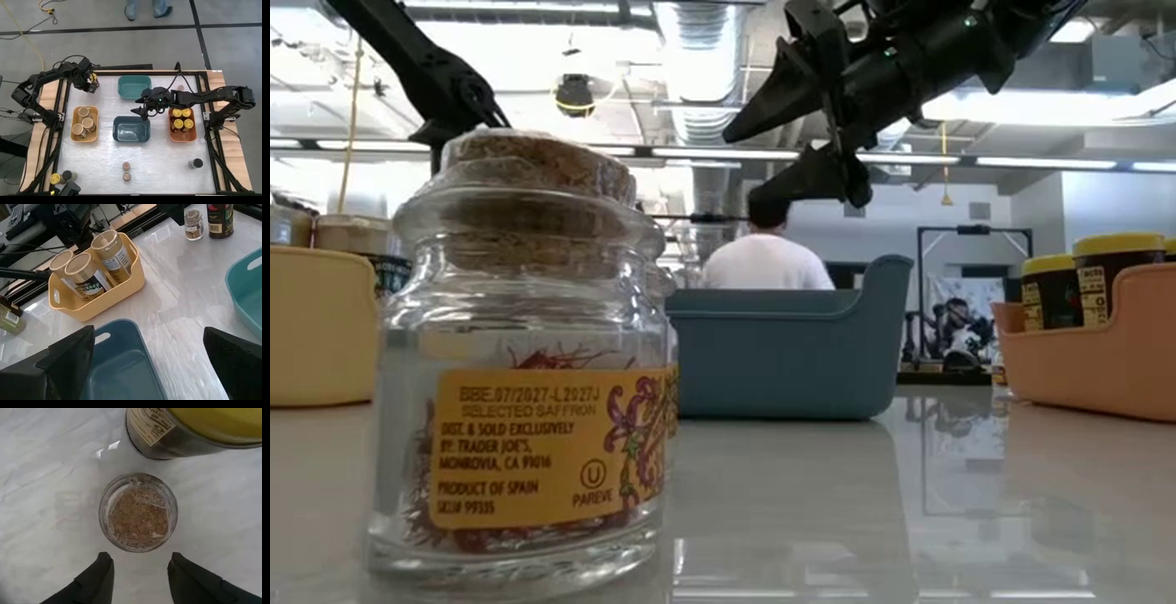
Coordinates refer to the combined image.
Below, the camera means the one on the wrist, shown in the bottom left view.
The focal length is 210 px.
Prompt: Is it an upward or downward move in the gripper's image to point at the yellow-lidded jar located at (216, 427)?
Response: Direction: up.

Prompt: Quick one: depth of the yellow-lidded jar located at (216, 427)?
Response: It's roughly 1.7 inches from the lens.

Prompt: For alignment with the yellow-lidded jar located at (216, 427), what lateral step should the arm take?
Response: Should be 0.4 inches right.

